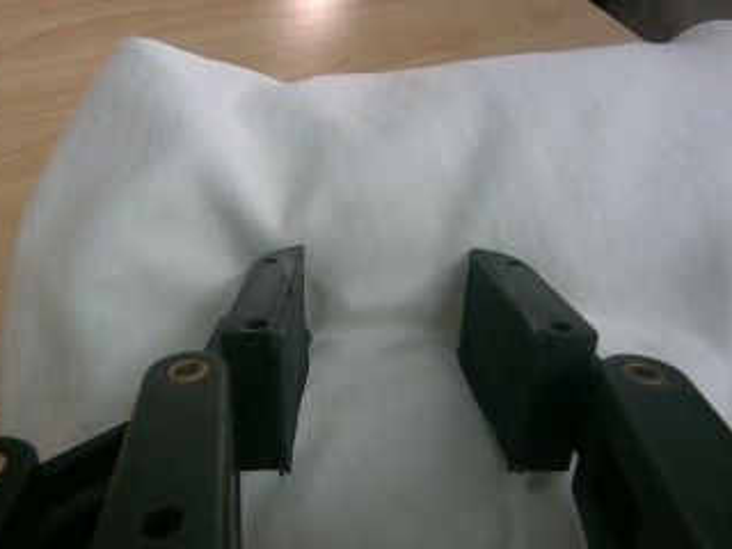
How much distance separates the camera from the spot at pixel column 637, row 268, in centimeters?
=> 11 centimeters
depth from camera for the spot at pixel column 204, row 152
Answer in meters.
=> 0.11 meters
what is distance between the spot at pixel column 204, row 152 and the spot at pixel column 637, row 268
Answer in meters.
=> 0.10 meters
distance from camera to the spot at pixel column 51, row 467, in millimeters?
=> 62 millimeters
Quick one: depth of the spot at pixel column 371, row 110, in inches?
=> 5 inches
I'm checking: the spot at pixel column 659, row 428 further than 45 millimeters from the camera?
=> Yes
